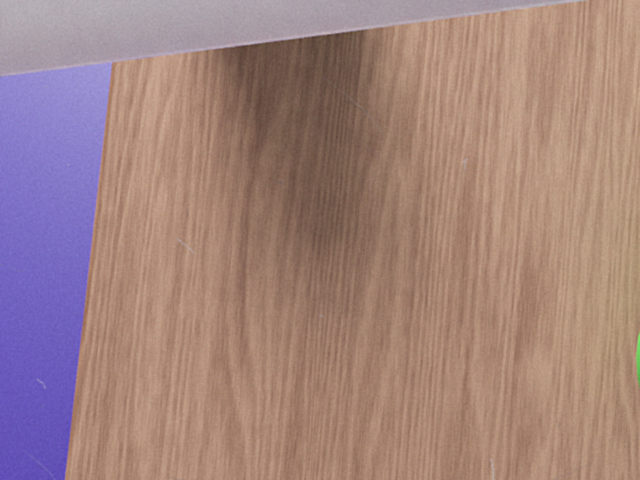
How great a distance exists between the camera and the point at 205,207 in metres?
1.092

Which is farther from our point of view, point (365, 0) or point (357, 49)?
point (357, 49)

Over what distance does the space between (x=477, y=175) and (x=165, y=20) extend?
2.167 feet

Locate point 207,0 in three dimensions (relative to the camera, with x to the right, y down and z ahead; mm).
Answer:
(-20, -42, 438)

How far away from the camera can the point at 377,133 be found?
1.099m

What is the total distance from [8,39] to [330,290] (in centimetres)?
64.7

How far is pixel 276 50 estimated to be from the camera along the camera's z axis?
43.61 inches

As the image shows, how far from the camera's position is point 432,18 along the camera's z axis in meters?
0.457

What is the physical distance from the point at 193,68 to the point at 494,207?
14.7 centimetres

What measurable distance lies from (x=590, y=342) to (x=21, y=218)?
29.09 inches

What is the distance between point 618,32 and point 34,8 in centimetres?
69.8

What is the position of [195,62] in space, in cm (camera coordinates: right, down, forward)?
(-5.5, -7.9, 110.7)

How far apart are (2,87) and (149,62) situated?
2.200ft

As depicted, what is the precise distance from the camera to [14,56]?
0.448 meters

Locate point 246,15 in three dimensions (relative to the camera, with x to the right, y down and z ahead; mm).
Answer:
(-13, -40, 442)

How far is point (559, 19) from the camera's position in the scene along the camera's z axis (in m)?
1.110

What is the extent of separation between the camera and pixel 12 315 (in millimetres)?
1723

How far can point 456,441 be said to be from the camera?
3.505 feet

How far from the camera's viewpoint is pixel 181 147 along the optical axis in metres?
1.098
